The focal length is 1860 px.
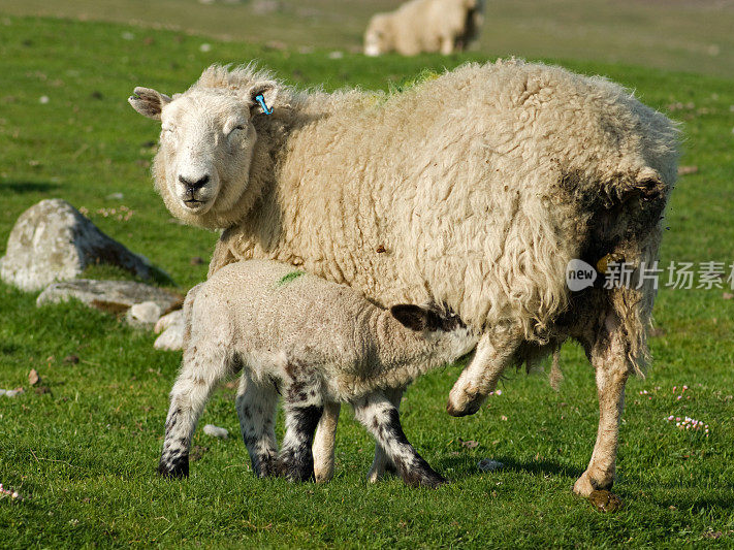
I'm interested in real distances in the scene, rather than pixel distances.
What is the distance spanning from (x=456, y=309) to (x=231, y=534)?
2.07m

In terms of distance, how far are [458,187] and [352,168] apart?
1657mm

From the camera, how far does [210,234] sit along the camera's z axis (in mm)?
32054

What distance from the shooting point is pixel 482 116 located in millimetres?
11112

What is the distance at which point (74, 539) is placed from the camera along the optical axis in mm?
9989

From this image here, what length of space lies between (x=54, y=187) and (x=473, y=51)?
28.1 m

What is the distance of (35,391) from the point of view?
18058 mm

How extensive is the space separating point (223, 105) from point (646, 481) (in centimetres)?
413

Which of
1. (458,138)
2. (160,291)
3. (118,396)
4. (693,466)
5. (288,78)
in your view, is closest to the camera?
(458,138)

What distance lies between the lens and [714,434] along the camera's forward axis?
15.3 meters

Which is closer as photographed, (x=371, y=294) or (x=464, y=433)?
(x=371, y=294)

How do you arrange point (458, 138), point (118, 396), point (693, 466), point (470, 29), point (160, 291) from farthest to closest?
point (470, 29) → point (160, 291) → point (118, 396) → point (693, 466) → point (458, 138)

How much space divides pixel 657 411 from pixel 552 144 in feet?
21.1

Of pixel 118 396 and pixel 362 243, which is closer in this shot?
pixel 362 243

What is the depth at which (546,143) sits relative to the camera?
10664mm

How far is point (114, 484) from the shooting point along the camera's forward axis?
11716 mm

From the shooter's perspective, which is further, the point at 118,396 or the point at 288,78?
the point at 288,78

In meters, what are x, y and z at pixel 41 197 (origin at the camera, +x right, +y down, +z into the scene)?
(-5.67, -1.35, 32.55)

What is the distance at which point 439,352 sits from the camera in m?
11.9

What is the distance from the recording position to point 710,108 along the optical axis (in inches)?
1831

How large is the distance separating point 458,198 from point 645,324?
4.92 ft

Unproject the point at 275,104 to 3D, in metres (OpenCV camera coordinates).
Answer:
(-0.66, -1.22, 13.36)

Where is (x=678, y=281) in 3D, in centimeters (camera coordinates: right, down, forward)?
(453, 9, 2707)
